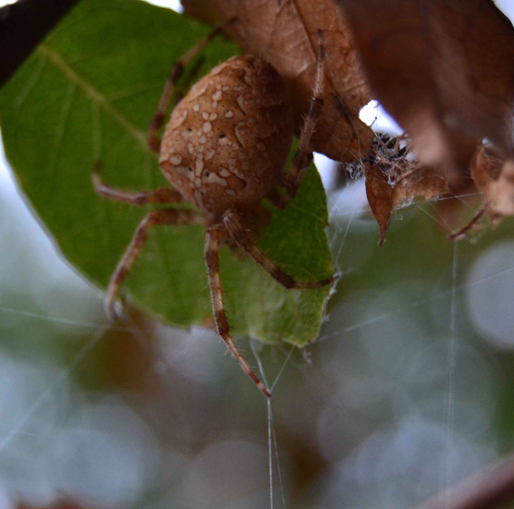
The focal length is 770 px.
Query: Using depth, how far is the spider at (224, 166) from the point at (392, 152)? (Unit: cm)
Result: 1.6 centimeters
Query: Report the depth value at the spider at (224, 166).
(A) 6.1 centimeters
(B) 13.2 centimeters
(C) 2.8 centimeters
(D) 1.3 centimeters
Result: (A) 6.1 centimeters
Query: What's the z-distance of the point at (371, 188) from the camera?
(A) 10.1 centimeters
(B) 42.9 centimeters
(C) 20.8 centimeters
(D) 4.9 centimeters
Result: (D) 4.9 centimeters
